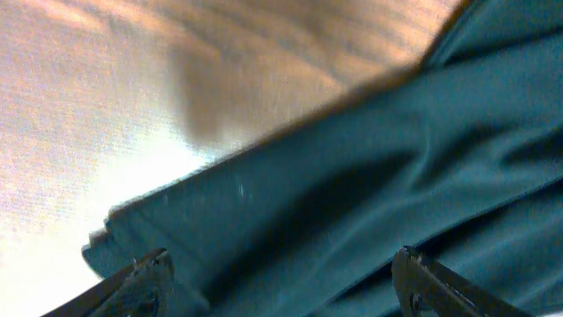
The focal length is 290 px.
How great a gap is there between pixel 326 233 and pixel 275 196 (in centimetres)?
4.3

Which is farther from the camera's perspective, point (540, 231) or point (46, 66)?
point (540, 231)

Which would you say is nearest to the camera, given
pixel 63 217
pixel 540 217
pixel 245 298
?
pixel 63 217

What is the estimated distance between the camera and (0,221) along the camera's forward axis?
163 millimetres

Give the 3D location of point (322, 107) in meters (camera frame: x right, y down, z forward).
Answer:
(0.025, -0.032, 0.180)

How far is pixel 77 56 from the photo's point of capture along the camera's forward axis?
15.2cm

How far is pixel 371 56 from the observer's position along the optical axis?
17.8 centimetres

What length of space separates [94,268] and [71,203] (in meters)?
0.043

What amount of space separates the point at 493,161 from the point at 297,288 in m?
0.162

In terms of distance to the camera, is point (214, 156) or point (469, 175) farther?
point (469, 175)

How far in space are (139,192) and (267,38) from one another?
118mm

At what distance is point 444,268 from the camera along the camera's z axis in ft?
0.254

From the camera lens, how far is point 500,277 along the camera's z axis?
0.235 metres

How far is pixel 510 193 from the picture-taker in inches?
8.33

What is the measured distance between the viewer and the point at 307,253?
0.634 ft

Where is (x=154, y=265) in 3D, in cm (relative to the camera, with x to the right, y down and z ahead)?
(-3.6, 3.0, 8.2)

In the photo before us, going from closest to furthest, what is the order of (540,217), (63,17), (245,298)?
(63,17)
(245,298)
(540,217)

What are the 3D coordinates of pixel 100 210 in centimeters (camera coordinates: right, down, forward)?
(-10.8, 3.1, 17.1)

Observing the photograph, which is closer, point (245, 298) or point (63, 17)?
point (63, 17)

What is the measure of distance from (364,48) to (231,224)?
0.138 metres

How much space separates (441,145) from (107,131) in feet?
0.689

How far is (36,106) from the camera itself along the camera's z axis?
0.153 metres

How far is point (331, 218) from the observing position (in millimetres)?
193
